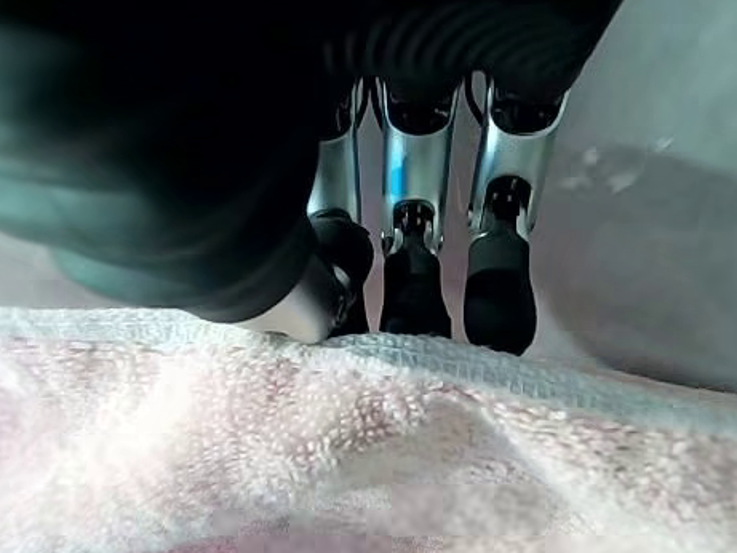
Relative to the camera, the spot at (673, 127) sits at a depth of 16.0 centimeters.
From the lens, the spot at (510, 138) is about 12.1 centimeters away.
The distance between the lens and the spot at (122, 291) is 6.9 centimeters.
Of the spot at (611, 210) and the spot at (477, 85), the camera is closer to the spot at (477, 85).
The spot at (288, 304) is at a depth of 9.7 centimeters.
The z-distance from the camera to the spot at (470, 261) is 12.9 centimeters.
